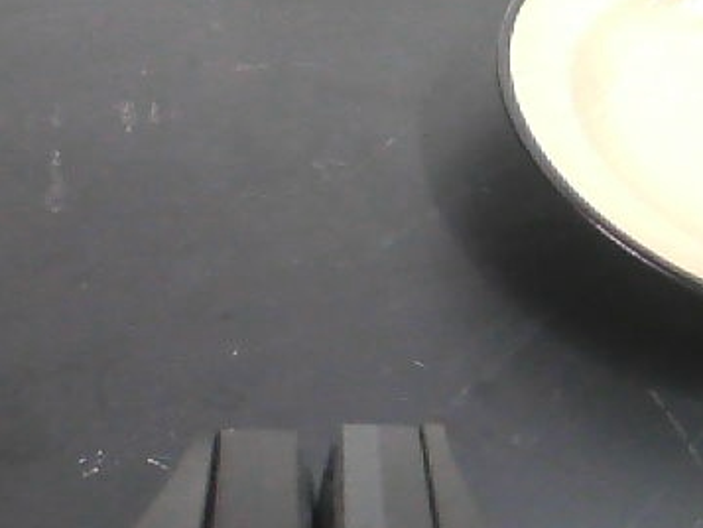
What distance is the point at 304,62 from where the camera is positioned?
45.1cm

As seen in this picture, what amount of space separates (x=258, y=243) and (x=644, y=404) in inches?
6.11

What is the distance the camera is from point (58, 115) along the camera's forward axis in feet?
1.378

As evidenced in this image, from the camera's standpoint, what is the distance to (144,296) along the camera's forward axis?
36.5cm

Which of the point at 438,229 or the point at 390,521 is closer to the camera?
the point at 390,521

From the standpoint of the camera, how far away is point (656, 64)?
1.328ft

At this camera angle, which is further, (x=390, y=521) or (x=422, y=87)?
(x=422, y=87)

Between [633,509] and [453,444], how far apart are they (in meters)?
0.061

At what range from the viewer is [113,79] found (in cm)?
43.5

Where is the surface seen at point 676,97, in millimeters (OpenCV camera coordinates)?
(130, -67, 398)

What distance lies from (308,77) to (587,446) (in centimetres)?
20.7

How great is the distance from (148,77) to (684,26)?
23.1 cm

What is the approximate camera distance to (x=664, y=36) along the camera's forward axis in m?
0.408

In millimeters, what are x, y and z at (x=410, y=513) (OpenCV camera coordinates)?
(6, 25, 97)

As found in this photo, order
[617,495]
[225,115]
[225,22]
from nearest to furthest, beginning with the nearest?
[617,495], [225,115], [225,22]

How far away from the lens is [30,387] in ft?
1.110

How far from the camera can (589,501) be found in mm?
326

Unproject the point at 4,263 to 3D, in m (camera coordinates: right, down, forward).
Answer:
(-0.132, 0.000, 0.370)

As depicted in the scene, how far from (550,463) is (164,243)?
6.55 inches

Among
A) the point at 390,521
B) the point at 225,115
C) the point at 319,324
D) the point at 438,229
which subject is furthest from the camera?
the point at 225,115

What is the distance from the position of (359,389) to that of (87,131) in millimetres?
169

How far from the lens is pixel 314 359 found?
13.88 inches

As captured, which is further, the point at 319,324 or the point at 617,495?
the point at 319,324
